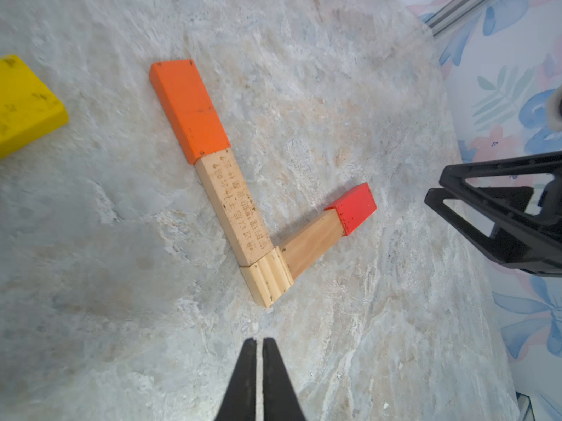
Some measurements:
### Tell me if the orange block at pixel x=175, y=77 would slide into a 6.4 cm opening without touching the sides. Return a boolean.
true

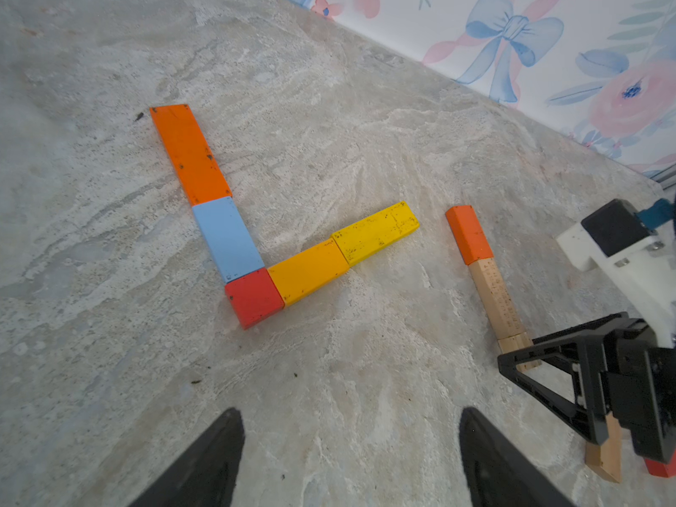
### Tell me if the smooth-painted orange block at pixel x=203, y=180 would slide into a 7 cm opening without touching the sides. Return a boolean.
true

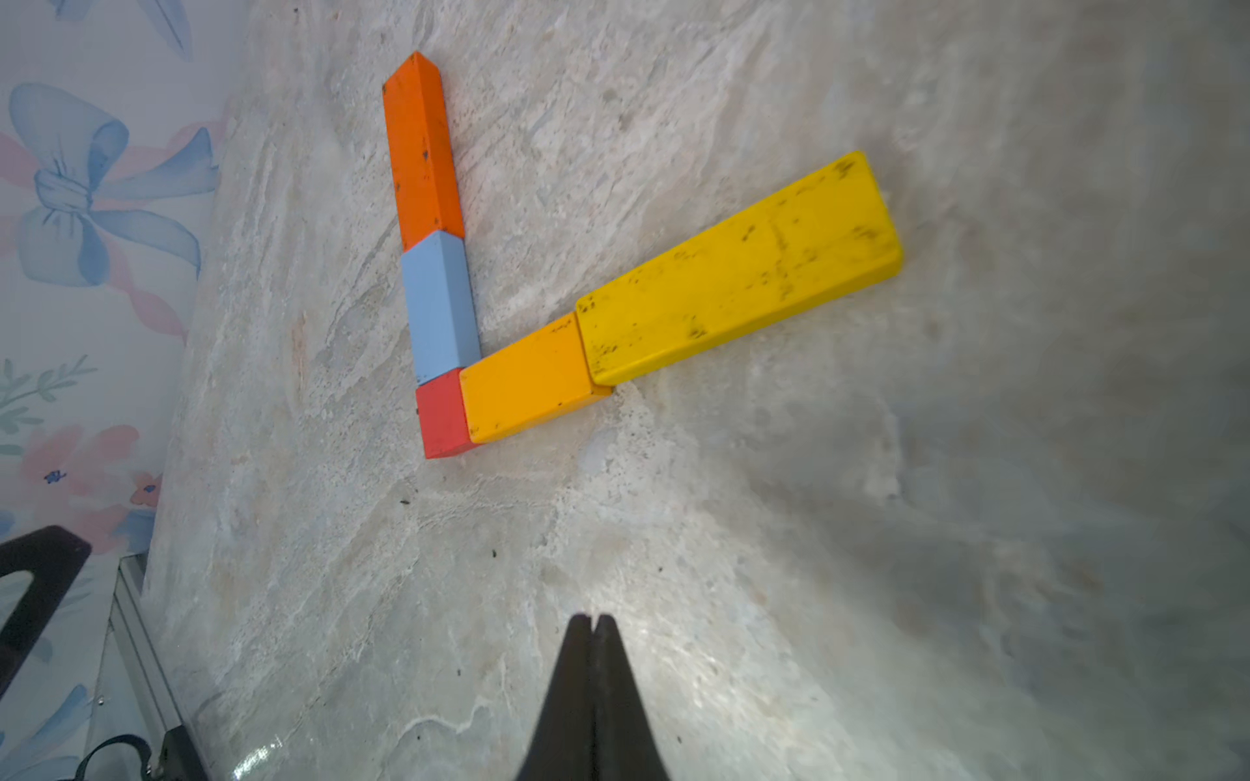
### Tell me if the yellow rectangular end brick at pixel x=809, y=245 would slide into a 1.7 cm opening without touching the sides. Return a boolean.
false

